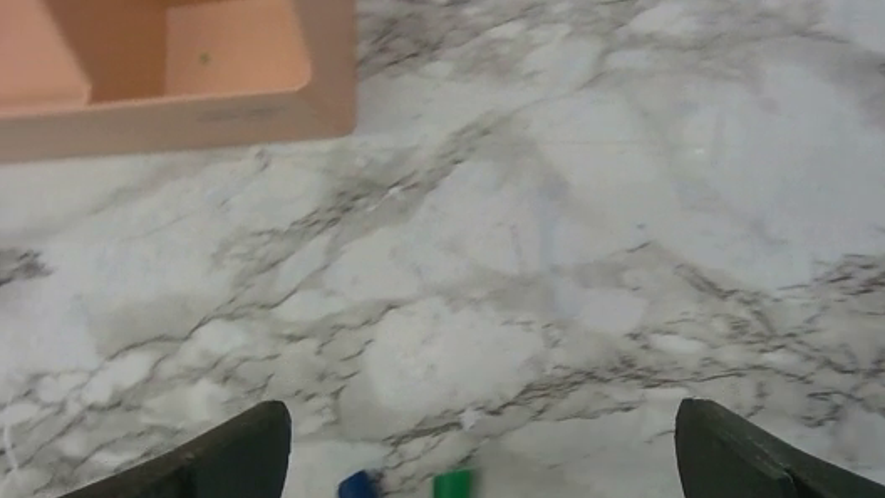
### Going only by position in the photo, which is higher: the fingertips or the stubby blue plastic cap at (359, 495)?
The fingertips are higher in the photo.

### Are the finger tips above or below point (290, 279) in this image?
The finger tips appear below point (290, 279) in the image.

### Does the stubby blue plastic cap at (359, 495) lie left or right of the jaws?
Easy: left.

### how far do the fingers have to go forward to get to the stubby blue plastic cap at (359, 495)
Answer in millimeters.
About 26mm.

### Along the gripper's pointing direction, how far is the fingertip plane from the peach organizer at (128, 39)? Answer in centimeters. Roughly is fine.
16cm.

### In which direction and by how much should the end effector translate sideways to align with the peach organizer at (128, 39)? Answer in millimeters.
From here, 137mm left.

